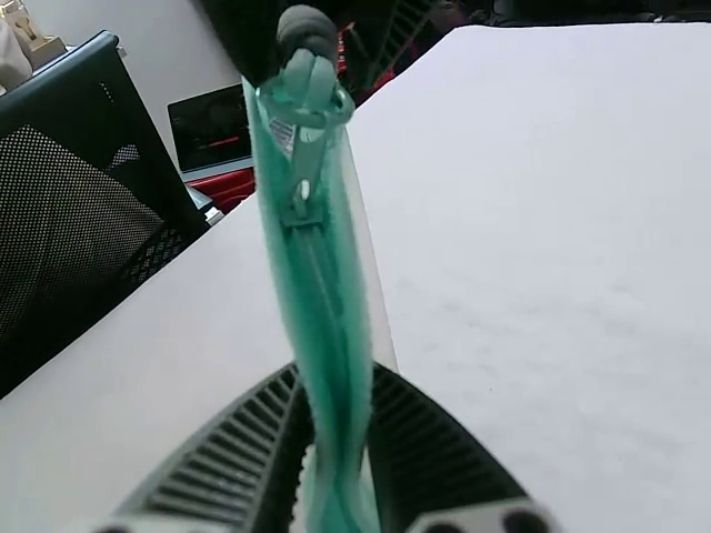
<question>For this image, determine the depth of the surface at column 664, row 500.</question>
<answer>206 mm</answer>
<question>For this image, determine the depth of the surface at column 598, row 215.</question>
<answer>314 mm</answer>
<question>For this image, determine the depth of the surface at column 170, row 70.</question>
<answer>2040 mm</answer>
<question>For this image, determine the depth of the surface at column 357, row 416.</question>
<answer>109 mm</answer>
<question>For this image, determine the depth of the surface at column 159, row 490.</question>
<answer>83 mm</answer>
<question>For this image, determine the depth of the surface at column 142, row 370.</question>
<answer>342 mm</answer>
